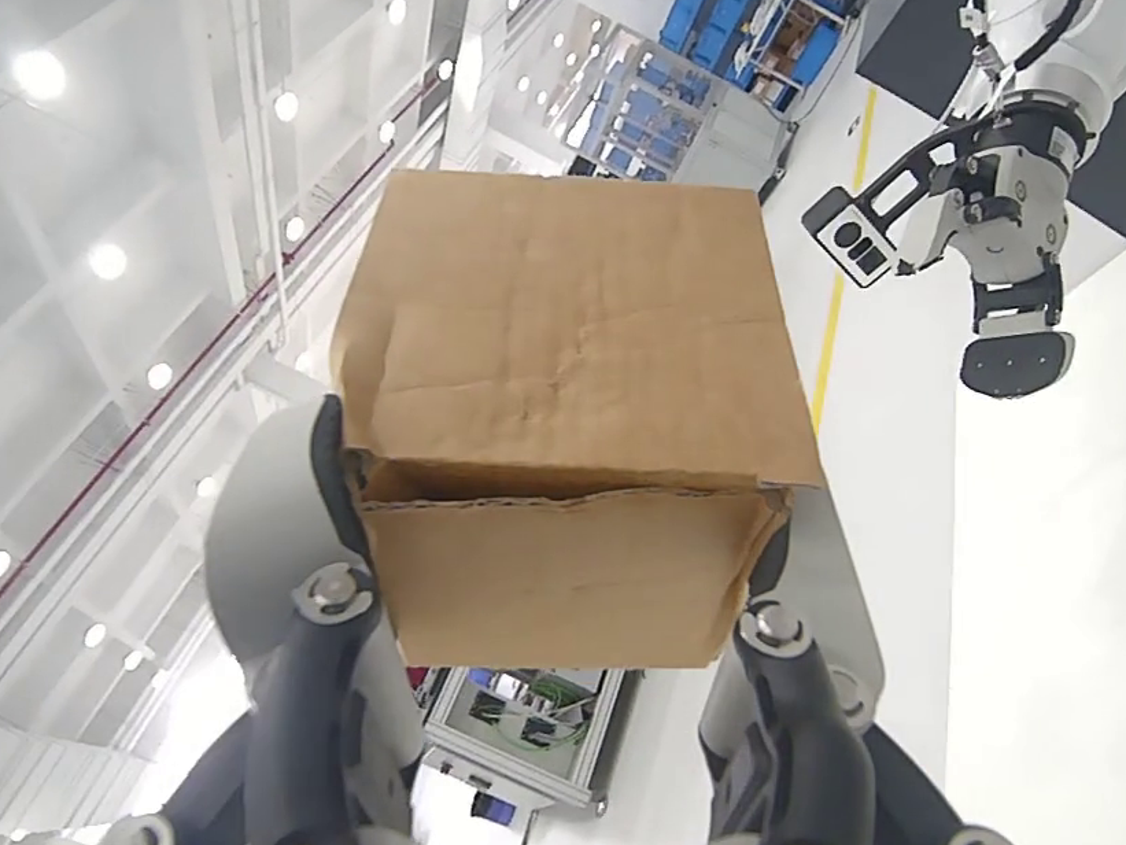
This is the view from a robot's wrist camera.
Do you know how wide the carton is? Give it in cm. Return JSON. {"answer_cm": 7.3}
